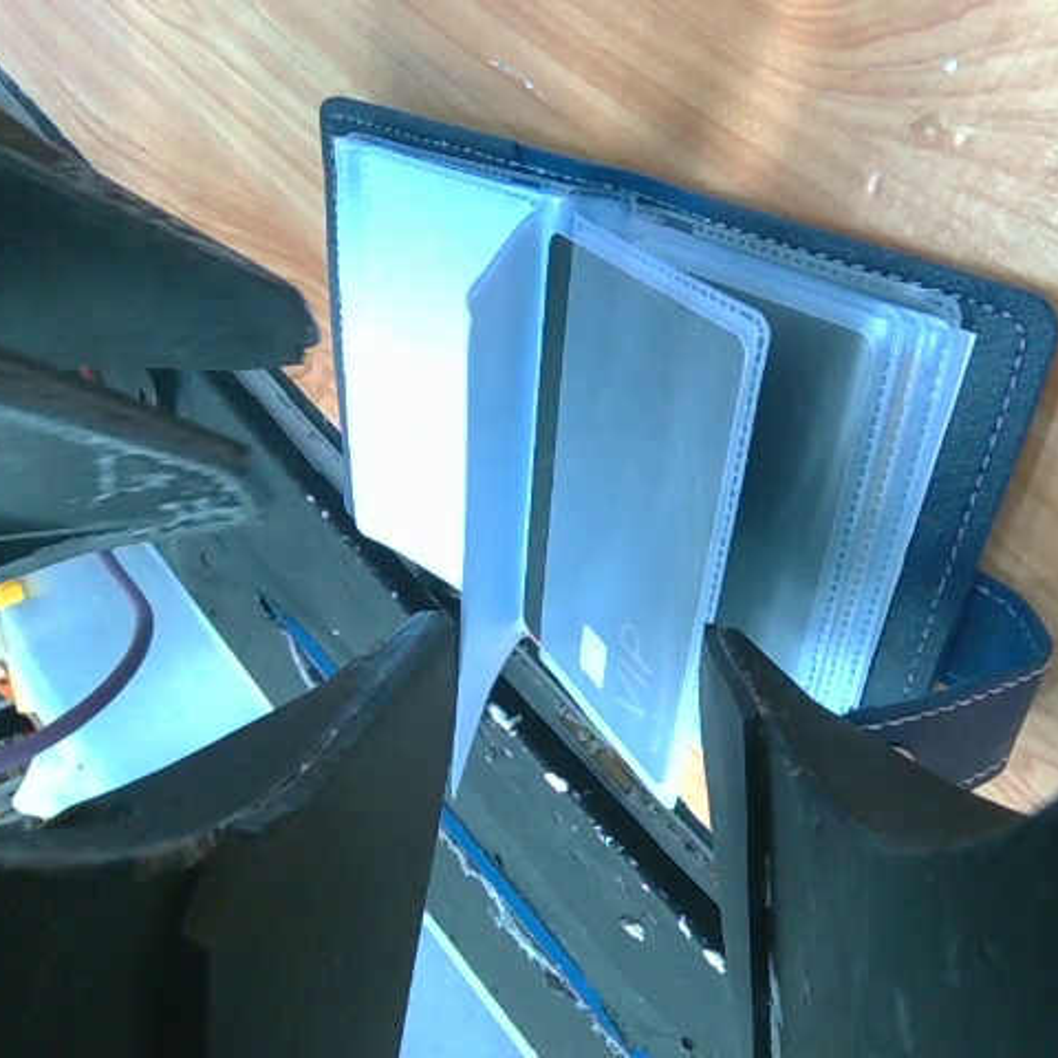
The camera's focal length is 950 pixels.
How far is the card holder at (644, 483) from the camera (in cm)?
16.1
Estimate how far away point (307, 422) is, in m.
0.286
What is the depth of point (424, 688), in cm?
12.3
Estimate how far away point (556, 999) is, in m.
0.285
